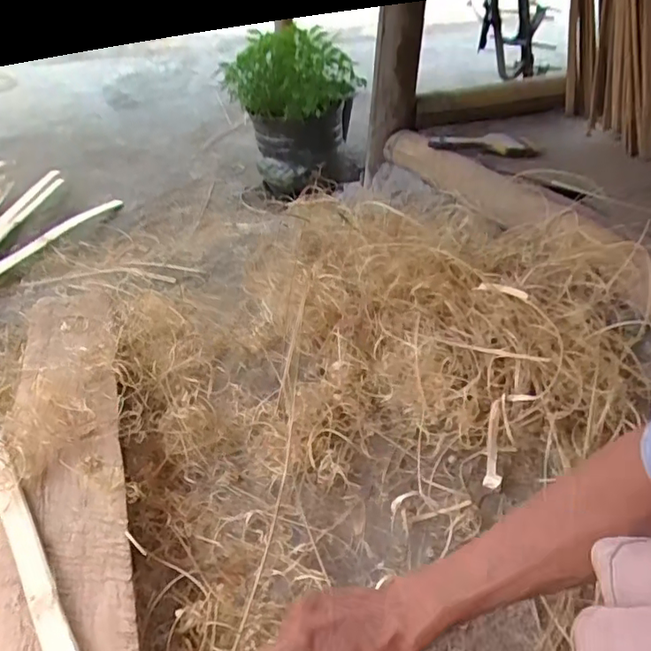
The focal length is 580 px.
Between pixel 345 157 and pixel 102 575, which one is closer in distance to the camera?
pixel 102 575

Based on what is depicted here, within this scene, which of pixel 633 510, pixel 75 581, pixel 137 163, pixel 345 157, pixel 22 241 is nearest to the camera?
pixel 633 510

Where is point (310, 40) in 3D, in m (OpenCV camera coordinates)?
(-0.036, -0.664, 1.342)

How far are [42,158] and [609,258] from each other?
143.5 cm

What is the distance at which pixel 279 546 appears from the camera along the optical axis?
2.016ft

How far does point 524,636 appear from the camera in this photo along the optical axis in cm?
56.6

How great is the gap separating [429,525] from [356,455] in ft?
0.410

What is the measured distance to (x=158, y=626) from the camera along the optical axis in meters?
0.576

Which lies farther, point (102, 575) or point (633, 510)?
point (102, 575)

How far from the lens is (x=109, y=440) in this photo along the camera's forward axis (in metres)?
0.667

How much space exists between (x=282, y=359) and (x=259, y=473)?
0.173 m

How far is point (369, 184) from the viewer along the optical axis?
4.181 feet

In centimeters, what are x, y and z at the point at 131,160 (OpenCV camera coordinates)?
(-56.3, -47.8, 167.1)

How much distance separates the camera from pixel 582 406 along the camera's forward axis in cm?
69.1

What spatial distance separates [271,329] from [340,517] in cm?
32.0

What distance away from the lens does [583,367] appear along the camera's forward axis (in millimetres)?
680

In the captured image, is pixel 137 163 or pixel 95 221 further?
pixel 137 163

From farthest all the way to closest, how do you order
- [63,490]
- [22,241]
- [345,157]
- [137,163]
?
[137,163]
[345,157]
[22,241]
[63,490]

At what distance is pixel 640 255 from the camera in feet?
2.441

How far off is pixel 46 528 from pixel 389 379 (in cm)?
44.0

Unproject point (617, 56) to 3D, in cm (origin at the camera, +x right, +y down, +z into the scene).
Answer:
(63.5, -58.5, 125.2)

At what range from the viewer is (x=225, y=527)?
0.654 metres

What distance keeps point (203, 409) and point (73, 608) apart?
0.968 feet
